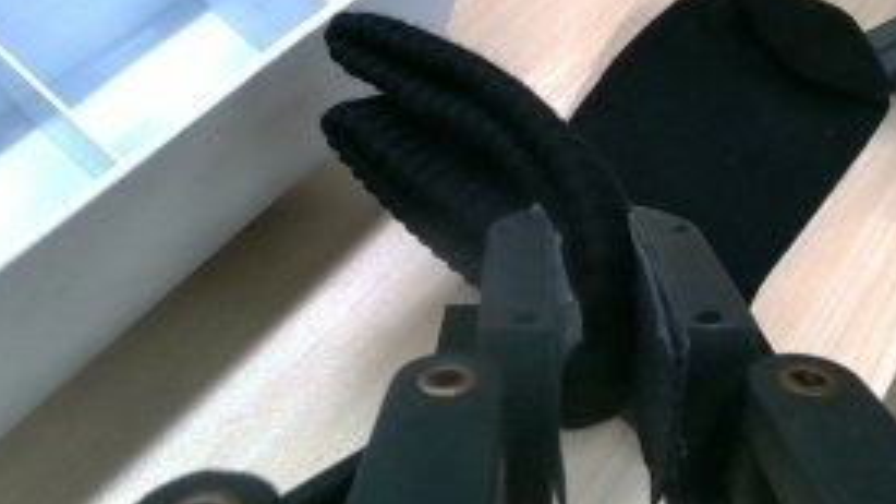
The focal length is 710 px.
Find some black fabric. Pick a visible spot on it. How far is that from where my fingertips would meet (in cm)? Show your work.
Where the fingertips would meet: at (580, 270), depth ≈ 11.4 cm
Black fabric: at (730, 116), depth ≈ 25.0 cm
Forward = object depth - fingertip depth = 25.0 - 11.4 = 13.6 cm
Right of the fingertips ≈ 6.5 cm
Down from the fingertips ≈ -4.5 cm
Straight-line distance = sqrt(forward^2 + right^2 + down^2) = sqrt(13.6^2 + 6.5^2 + (-4.5)^2) = 15.7 cm
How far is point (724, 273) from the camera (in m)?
0.09
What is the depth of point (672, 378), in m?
0.08
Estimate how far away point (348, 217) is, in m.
0.21
